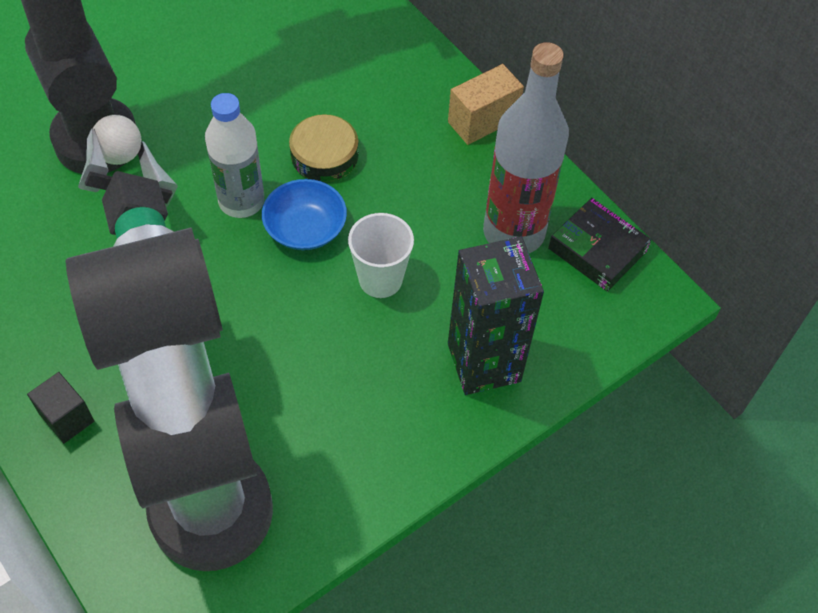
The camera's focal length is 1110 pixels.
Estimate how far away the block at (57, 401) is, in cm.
118.2
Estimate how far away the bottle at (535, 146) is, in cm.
117.3
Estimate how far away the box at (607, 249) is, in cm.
132.1
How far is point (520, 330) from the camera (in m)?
1.13
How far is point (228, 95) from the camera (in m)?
1.21
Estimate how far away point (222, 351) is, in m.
1.25
